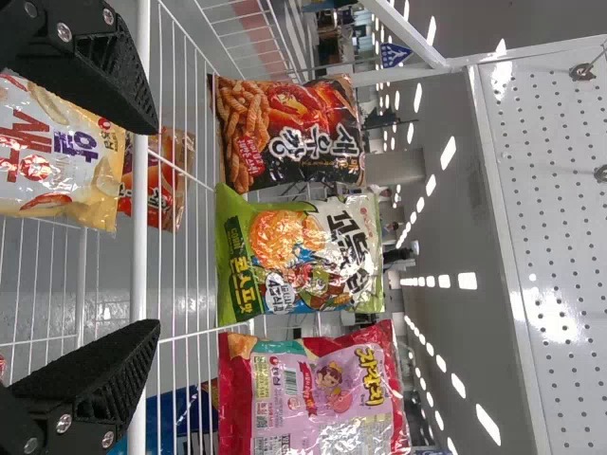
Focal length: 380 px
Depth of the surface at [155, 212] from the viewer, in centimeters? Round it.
57 centimeters

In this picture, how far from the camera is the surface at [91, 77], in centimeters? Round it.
12 centimeters

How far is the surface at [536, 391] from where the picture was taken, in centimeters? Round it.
44 centimeters

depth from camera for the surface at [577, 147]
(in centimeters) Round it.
48 centimeters

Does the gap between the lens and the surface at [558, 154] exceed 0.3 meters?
Yep

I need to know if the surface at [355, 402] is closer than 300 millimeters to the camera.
Nope

